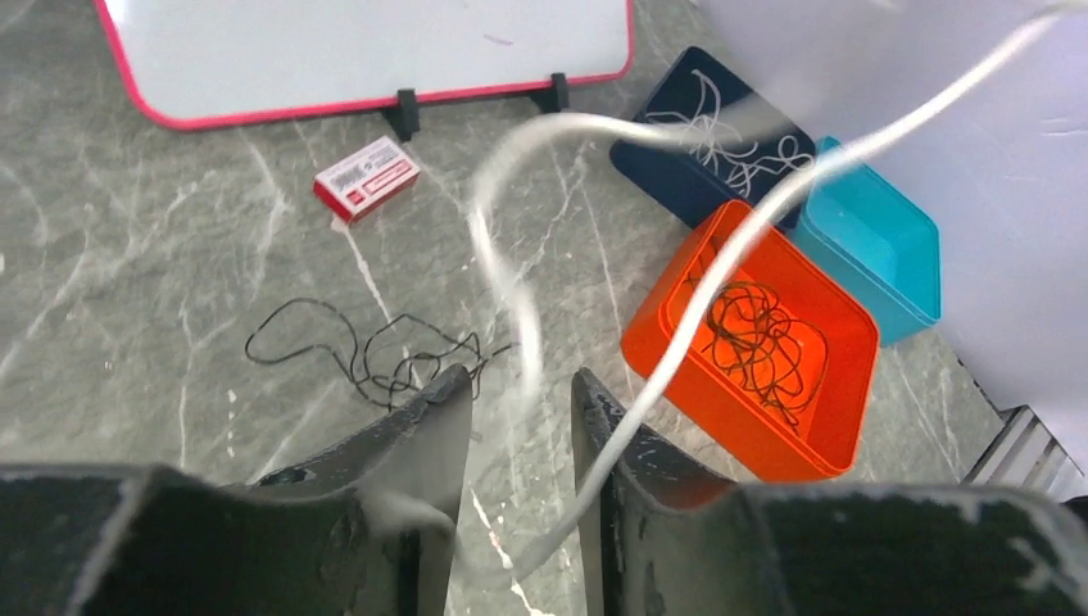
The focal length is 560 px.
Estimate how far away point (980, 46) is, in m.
0.593
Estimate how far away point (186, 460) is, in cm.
28.0
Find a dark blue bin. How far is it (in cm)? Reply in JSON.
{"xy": [693, 180], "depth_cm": 50.4}
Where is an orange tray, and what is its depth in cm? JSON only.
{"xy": [790, 445], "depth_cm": 39.1}
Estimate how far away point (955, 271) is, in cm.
66.8
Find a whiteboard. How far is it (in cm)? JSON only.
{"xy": [225, 60], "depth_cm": 35.1}
